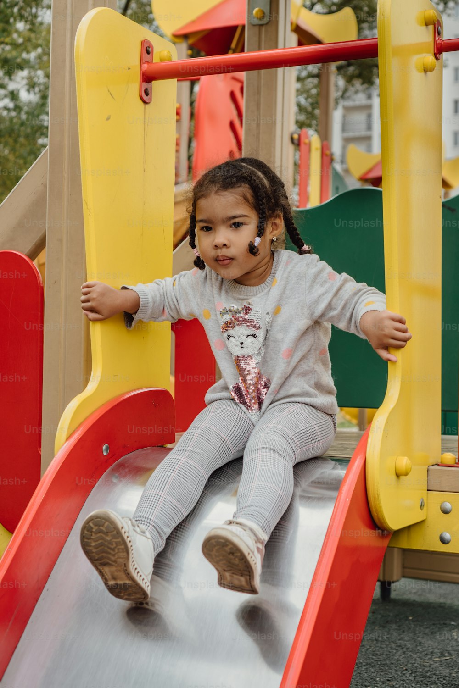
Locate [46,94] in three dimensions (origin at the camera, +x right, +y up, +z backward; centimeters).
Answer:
(-214, 291, -828)

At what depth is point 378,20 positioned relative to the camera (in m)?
1.38

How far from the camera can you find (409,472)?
148cm

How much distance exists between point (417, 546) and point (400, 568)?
3.17ft

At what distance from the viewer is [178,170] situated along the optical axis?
6.12m

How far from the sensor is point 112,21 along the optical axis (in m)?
1.78

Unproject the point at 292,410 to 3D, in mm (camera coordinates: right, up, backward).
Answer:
(145, -154, -1642)

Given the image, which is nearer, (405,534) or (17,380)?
(405,534)

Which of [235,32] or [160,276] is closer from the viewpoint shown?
[160,276]

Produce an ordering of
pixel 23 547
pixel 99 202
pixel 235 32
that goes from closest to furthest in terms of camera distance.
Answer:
pixel 23 547
pixel 99 202
pixel 235 32

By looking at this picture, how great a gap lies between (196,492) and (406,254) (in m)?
0.68

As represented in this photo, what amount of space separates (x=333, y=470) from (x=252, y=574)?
0.47m

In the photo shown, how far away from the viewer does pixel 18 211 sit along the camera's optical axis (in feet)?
7.52

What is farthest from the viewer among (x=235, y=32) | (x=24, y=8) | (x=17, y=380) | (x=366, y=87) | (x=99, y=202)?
(x=366, y=87)

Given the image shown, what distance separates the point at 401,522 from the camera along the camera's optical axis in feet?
4.86

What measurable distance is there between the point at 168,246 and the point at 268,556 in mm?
1007

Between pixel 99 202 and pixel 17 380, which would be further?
pixel 17 380

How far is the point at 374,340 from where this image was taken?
4.94 ft

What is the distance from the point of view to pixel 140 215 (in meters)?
1.95

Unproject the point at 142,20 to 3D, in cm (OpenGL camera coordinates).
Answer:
(-111, 417, -913)

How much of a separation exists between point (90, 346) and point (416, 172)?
3.58 ft

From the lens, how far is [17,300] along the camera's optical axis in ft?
7.07

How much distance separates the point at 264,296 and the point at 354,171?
5.07 m
